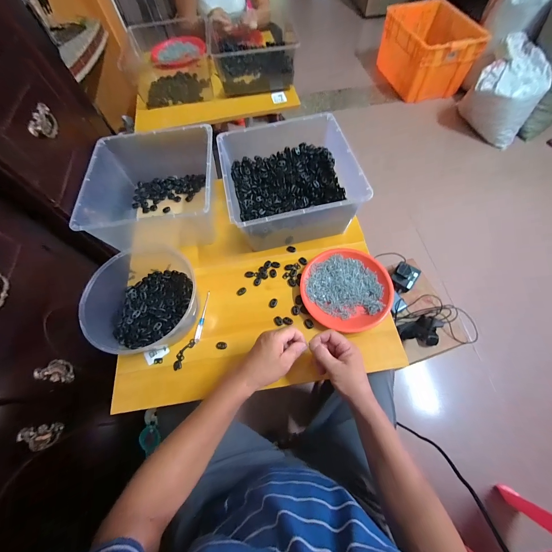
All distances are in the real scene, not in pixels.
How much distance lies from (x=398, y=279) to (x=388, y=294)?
1.068ft

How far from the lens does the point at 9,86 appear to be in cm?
45.6

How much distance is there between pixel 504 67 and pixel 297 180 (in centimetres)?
154.7

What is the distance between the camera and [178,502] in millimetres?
353

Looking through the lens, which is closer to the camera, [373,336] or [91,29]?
[373,336]

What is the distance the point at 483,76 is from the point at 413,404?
1.695m

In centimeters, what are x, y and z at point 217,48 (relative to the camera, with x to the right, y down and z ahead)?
(-22.6, -88.2, 98.2)

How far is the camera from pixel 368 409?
39.4 cm

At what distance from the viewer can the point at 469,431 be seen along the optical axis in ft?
3.334

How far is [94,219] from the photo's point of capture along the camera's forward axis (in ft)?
1.971

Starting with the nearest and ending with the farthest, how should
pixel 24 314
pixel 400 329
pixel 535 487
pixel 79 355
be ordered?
1. pixel 24 314
2. pixel 79 355
3. pixel 400 329
4. pixel 535 487

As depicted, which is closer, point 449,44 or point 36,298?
point 36,298

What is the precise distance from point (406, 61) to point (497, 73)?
0.519m

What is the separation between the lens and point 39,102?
51.2 cm

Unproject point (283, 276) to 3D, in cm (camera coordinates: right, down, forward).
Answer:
(1.8, 0.2, 60.1)

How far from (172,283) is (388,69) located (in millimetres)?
2118

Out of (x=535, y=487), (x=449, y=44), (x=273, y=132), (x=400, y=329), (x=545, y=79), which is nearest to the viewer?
(x=273, y=132)

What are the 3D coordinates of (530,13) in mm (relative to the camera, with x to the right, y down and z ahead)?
(1338, -1383, 1335)

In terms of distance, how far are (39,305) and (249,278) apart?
1.353 ft

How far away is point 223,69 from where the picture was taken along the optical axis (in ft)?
3.281

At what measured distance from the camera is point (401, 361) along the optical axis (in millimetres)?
519

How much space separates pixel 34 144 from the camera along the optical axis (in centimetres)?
48.7

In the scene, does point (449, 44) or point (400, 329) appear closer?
point (400, 329)
